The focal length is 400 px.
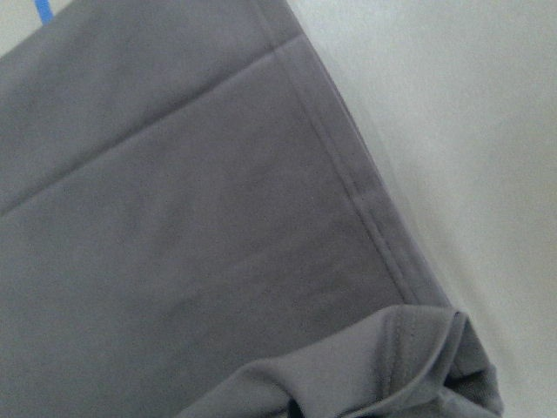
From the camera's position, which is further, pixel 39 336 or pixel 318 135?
pixel 39 336

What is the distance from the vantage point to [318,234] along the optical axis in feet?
0.78

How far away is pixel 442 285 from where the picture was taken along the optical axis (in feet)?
0.75

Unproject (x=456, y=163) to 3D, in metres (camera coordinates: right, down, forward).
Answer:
(0.101, -0.025, 0.229)

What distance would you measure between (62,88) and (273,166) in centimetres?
15.9

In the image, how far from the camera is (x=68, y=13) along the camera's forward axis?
27.6cm

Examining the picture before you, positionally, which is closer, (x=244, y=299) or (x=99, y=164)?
(x=244, y=299)

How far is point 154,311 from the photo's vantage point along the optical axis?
251mm

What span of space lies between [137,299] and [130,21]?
0.18 m

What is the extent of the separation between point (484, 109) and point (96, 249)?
0.827ft

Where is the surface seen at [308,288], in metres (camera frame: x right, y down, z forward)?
(0.017, 0.048, 0.236)

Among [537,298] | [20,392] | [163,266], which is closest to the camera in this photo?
[537,298]

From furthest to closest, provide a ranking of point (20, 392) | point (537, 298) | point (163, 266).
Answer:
point (20, 392)
point (163, 266)
point (537, 298)

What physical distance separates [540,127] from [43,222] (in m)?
0.31

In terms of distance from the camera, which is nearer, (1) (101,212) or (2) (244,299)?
(2) (244,299)

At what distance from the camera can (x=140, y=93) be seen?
0.26m

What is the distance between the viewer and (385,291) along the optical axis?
0.23 meters

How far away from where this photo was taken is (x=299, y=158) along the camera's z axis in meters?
0.24

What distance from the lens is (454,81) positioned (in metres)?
0.23

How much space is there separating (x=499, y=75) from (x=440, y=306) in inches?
5.27

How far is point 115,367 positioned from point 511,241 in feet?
0.82

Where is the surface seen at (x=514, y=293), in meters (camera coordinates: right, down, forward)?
(0.129, 0.047, 0.221)

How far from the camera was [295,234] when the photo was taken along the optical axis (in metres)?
0.24
